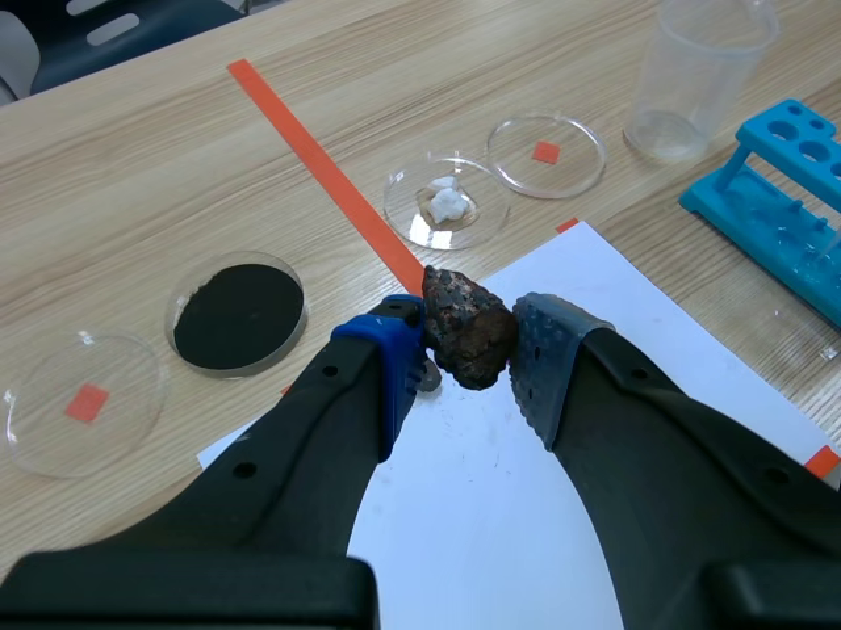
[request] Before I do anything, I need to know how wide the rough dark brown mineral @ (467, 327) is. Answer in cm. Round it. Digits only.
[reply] 3
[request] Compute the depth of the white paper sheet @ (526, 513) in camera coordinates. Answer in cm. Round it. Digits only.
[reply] 27
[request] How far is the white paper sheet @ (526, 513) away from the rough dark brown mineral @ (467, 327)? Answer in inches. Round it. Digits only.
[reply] 7
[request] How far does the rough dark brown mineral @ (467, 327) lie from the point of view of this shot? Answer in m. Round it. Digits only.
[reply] 0.14
